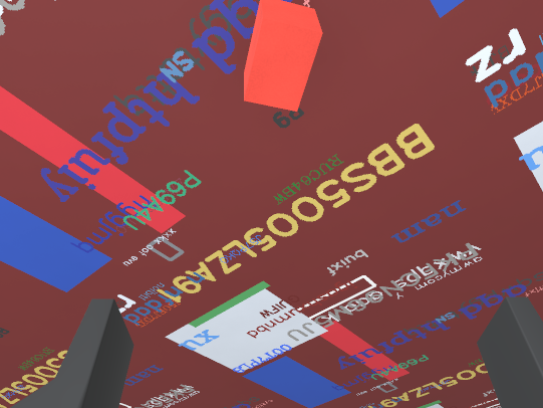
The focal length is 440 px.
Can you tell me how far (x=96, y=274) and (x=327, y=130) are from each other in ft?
0.632

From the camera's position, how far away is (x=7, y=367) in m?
0.391

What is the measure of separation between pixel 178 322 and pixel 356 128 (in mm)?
218

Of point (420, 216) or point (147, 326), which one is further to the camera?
point (147, 326)

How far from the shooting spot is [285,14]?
0.180 metres

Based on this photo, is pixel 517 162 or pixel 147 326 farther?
pixel 147 326

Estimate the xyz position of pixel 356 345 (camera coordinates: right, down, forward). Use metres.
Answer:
(0.077, 0.128, 0.394)

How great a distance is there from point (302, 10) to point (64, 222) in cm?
19.1

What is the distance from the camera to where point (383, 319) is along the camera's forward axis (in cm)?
36.7

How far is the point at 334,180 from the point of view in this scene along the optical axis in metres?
0.262

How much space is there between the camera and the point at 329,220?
0.933 ft

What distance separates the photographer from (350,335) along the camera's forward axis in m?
0.381

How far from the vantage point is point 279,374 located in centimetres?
42.4

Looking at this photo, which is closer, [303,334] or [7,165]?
[7,165]

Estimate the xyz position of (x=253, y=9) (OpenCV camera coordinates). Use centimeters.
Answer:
(-0.8, -8.5, 19.4)

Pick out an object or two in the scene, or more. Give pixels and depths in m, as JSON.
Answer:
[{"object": "block", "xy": [281, 53], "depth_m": 0.180}]

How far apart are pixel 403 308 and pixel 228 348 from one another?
156 millimetres

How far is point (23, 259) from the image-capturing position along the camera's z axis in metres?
0.297
